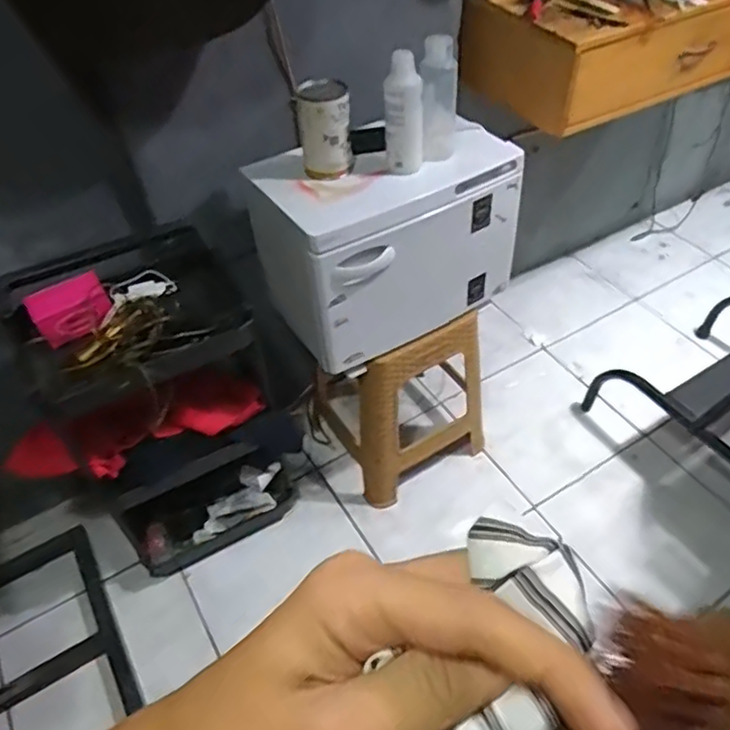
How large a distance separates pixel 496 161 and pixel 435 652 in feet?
3.523

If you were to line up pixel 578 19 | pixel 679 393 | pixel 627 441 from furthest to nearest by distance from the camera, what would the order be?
pixel 627 441
pixel 679 393
pixel 578 19

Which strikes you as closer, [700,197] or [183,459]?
[183,459]

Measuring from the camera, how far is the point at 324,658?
0.537 feet

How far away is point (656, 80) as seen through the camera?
131.3cm

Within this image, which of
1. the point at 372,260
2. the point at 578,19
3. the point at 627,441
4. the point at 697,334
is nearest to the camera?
the point at 372,260

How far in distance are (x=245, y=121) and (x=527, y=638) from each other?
3.704 ft

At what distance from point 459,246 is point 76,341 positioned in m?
0.704

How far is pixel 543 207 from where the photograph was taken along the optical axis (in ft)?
6.400

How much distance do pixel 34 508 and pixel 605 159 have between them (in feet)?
6.280

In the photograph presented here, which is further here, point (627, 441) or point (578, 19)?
point (627, 441)

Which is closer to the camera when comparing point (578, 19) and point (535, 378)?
point (578, 19)

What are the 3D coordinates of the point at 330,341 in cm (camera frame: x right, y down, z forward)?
(-6.2, -4.3, 112.9)

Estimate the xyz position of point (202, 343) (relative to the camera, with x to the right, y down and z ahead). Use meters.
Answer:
(-0.268, -0.035, 1.023)

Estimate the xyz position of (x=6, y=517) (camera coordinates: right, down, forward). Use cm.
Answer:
(-85.4, 36.5, 148.1)

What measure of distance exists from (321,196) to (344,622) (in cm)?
95.4

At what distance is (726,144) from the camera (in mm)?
2218

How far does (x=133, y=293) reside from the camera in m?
1.146

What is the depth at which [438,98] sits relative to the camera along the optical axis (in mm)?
1202

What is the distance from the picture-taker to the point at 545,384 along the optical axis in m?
1.738

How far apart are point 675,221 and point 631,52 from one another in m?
1.228

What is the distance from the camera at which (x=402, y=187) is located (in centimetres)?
105.1

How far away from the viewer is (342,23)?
50.42 inches
